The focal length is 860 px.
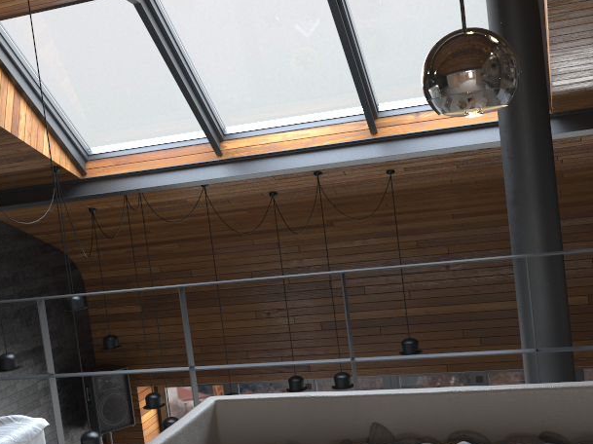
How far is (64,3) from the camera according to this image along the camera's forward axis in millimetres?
6159

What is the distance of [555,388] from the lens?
122 inches

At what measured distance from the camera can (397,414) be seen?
3243 millimetres

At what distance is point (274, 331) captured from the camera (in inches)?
375

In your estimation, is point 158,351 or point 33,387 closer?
point 33,387

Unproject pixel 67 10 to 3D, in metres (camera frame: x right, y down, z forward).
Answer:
(-1.69, -1.57, 6.35)

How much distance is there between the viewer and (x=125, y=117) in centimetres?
726

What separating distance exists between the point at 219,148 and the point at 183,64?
0.86 meters

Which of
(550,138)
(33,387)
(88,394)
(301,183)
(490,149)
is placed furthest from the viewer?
(88,394)

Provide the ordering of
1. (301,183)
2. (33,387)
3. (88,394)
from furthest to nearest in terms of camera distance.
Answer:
1. (88,394)
2. (33,387)
3. (301,183)

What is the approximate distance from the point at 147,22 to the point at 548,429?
417cm

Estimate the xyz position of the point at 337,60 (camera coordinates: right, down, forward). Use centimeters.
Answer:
(30, -121, 659)

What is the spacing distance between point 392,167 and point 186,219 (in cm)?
234

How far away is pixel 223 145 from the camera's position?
7262 mm

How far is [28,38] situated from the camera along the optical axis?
6.60 meters

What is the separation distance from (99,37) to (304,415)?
13.6 ft

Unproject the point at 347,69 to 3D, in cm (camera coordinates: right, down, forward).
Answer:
(38, -116, 665)

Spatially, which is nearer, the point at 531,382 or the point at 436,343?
the point at 531,382

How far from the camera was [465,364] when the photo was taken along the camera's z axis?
29.6 ft

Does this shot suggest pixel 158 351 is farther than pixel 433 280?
Yes

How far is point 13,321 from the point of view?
8.63 metres

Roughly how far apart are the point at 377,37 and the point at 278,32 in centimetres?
72

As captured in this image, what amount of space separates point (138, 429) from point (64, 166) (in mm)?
4037
